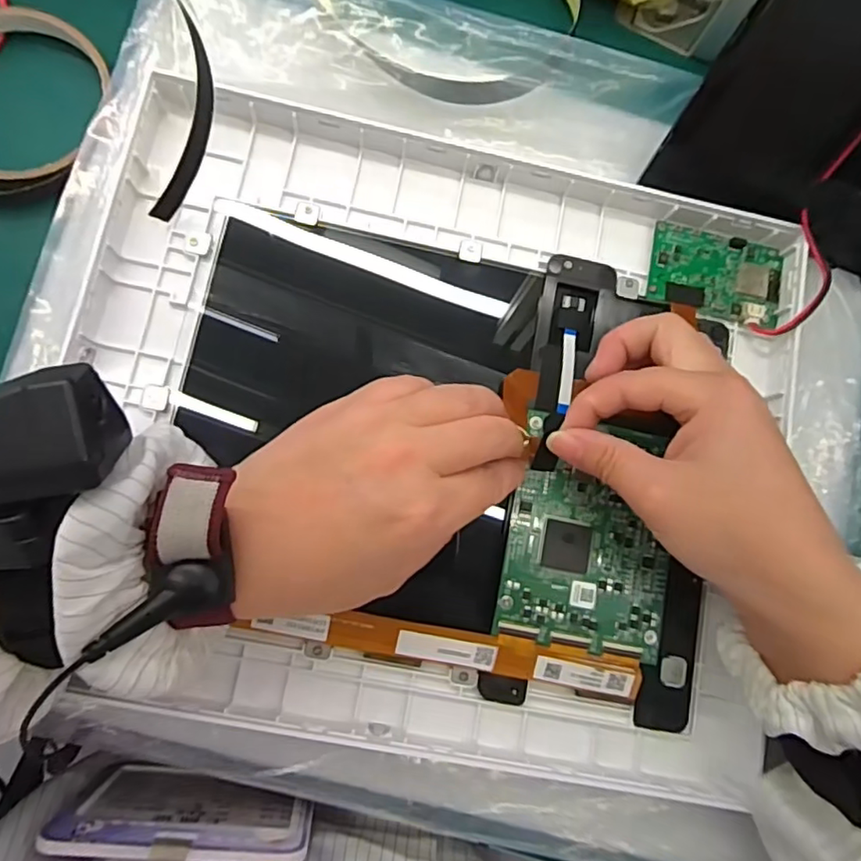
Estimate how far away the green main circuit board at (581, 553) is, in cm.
25.2
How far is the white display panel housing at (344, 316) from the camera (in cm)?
25.4
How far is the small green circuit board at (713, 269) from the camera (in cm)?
28.2
